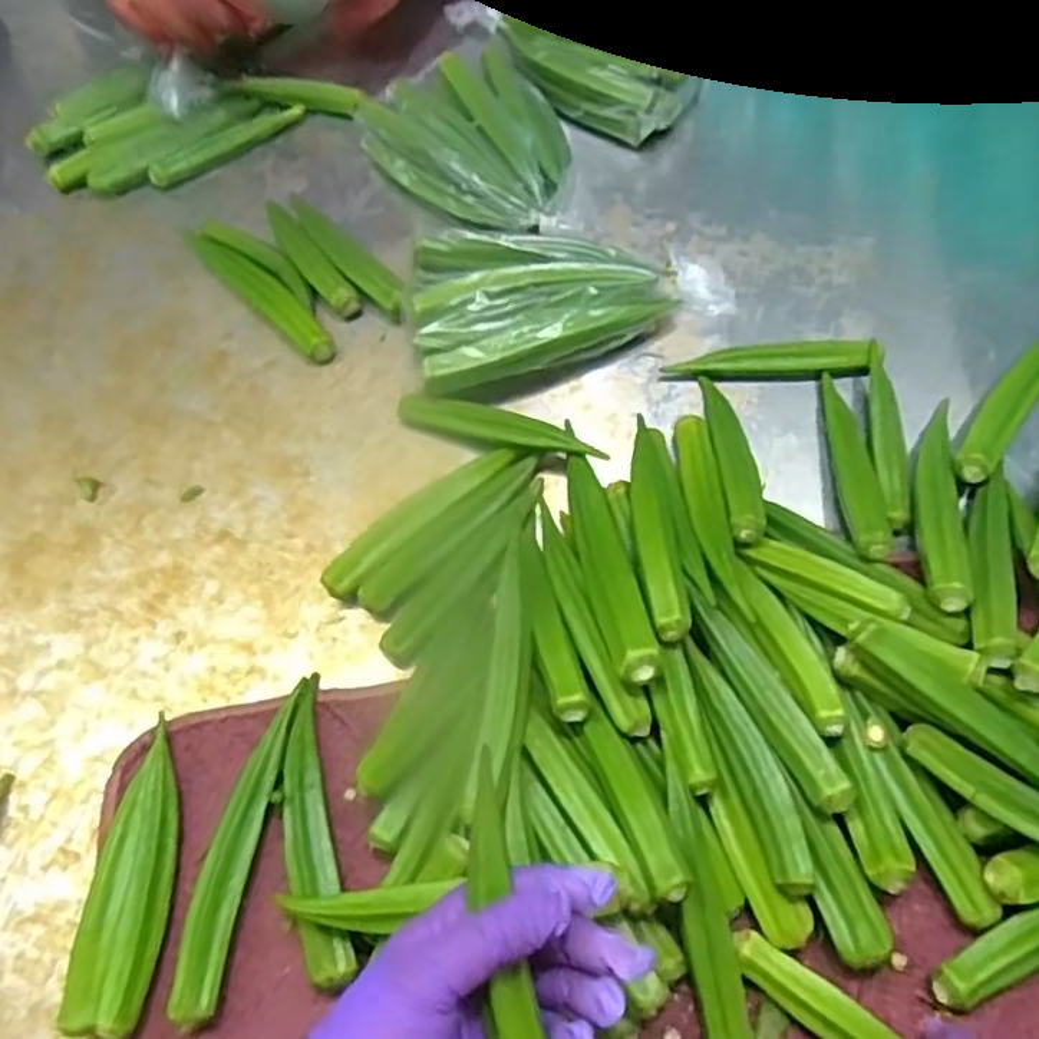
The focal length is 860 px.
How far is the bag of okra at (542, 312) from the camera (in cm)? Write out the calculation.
Edges: (414, 349), (674, 286)
Real span ≈ 17.6 cm
Span in the image = √((674 - 414)² + (349 - 286)²) = 268 px
Distance from the camera = focal length · real span / span in the image = 860 · 17.6 / 268 = 56.5 cm
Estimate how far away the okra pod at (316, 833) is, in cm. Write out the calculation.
Edges: (297, 686), (340, 989)
Real span ≈ 15.6 cm
Span in the image = √((340 - 297)² + (989 - 686)²) = 306 px
Distance from the camera = focal length · real span / span in the image = 860 · 15.6 / 306 = 43.8 cm
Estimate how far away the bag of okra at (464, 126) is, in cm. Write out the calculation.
Edges: (408, 81), (536, 230)
Real span ≈ 14.6 cm
Span in the image = √((536 - 408)² + (230 - 81)²) = 196 px
Distance from the camera = focal length · real span / span in the image = 860 · 14.6 / 196 = 64.1 cm
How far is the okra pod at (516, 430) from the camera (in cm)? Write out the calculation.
Edges: (398, 416), (604, 453)
Real span ≈ 12.9 cm
Span in the image = √((604 - 398)² + (453 - 416)²) = 209 px
Distance from the camera = focal length · real span / span in the image = 860 · 12.9 / 209 = 53.1 cm
